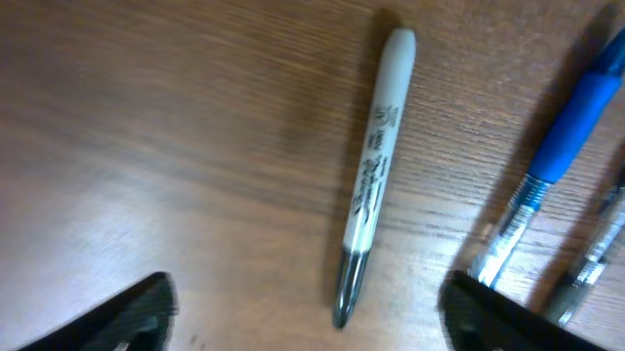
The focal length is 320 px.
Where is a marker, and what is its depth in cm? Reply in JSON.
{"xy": [394, 71], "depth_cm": 10.6}
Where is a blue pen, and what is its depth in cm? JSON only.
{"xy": [598, 87], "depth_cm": 10.8}
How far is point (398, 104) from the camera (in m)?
0.11
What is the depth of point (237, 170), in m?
0.13
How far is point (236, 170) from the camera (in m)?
0.13
